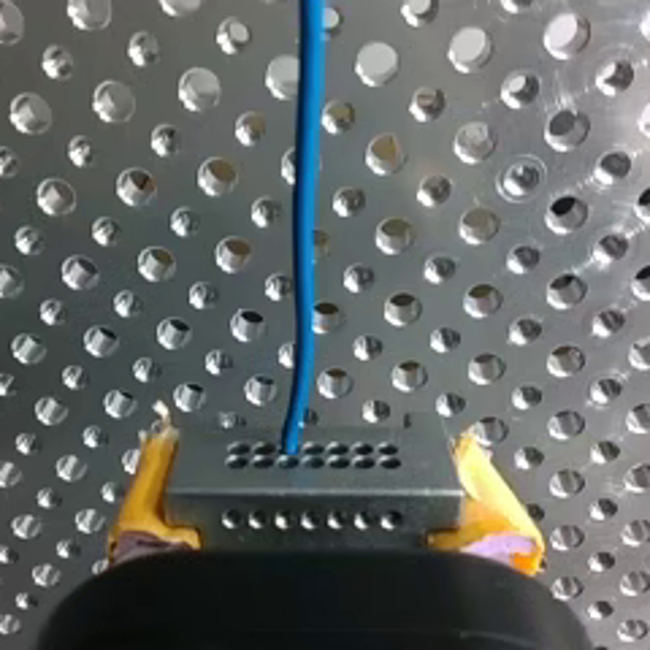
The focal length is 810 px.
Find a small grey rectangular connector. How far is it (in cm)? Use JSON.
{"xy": [364, 494], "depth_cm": 11.3}
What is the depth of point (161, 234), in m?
0.201
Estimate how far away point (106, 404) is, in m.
0.228
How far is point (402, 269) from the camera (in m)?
0.202
